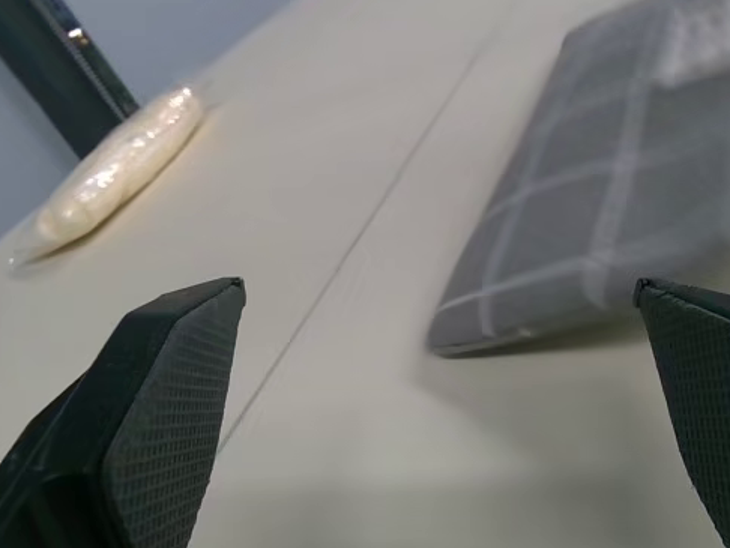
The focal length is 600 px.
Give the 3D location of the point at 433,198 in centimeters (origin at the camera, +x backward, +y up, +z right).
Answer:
(-24.5, 3.1, 2.9)

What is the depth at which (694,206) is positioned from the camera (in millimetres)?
139

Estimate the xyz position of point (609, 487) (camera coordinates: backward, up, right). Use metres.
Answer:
(-0.104, -0.038, 0.043)

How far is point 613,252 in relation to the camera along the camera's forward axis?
14.4 centimetres

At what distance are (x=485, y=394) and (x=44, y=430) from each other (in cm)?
10.9

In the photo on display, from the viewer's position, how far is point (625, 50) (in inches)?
8.83

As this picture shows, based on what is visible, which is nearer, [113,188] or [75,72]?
[113,188]

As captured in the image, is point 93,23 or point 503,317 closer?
point 503,317

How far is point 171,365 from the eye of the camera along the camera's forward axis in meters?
0.073

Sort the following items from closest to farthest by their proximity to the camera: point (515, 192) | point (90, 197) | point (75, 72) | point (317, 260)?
point (515, 192) → point (317, 260) → point (90, 197) → point (75, 72)

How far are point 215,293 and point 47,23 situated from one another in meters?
0.817

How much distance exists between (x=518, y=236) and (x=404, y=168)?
0.115 meters

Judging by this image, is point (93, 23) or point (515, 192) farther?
point (93, 23)

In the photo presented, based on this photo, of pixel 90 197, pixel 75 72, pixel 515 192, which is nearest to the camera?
pixel 515 192

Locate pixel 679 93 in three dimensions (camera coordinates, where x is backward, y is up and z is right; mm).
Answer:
(-180, 57, 100)

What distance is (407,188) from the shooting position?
263 millimetres

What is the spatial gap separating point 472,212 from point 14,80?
776mm

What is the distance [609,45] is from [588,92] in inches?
1.44

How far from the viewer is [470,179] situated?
0.241 meters

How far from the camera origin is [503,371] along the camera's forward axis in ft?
0.501

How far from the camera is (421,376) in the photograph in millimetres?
170

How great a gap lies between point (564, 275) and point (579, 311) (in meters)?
0.012

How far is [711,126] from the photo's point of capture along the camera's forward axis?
0.159 meters
